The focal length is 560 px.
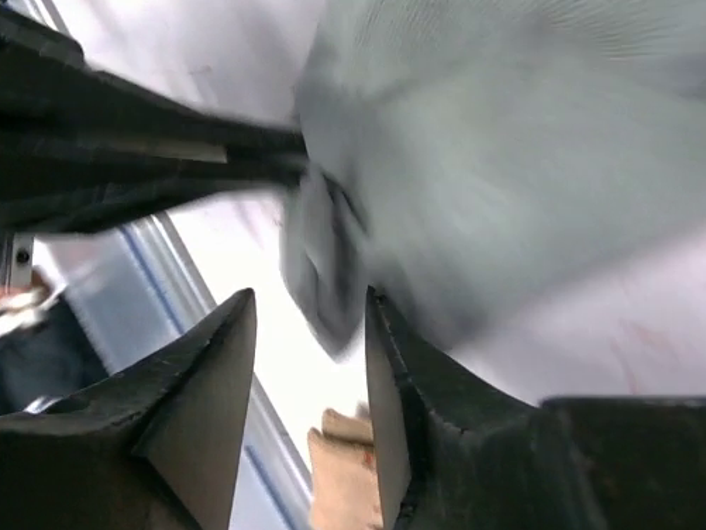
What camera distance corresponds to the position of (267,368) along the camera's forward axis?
0.28 m

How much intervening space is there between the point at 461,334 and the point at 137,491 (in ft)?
0.35

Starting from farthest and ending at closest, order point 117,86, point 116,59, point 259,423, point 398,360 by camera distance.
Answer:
point 259,423, point 116,59, point 117,86, point 398,360

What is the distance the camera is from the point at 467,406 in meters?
0.08

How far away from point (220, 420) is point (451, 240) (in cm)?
7.0

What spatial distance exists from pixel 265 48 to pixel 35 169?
7.6 centimetres

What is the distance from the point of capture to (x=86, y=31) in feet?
0.85

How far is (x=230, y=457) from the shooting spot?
0.390 ft

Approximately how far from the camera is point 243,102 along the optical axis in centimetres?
18.3

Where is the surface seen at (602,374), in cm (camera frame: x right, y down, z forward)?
(5.5, 2.4, 12.5)

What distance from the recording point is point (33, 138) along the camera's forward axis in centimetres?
11.2

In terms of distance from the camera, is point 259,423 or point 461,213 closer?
point 461,213

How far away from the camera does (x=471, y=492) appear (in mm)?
54

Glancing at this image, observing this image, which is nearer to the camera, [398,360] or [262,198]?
[398,360]

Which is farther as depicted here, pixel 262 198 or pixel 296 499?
pixel 296 499

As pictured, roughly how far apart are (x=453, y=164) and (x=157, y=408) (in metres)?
0.08

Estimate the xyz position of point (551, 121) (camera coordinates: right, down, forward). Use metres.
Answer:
(0.037, -0.027, 0.105)

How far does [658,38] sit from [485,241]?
5.8 centimetres

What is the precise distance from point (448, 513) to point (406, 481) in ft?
0.06

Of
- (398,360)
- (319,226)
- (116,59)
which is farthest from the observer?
(116,59)

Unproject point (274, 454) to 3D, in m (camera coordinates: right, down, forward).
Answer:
(-0.048, 0.113, 0.337)

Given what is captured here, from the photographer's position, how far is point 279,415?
0.995 feet

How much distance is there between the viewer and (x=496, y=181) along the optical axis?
121 millimetres
